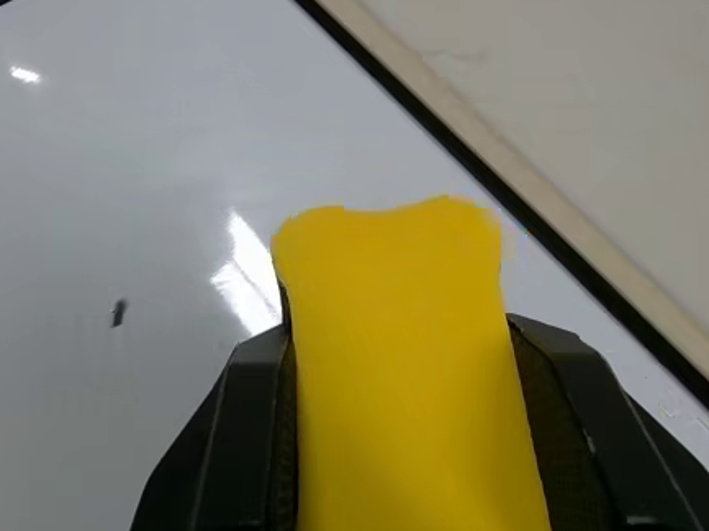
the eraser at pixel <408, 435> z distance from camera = 0.08 meters
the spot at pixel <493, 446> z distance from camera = 0.08 meters
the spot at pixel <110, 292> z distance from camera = 0.12 meters
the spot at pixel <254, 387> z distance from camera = 0.08 meters
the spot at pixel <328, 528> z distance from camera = 0.07 meters
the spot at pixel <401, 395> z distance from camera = 0.08 meters
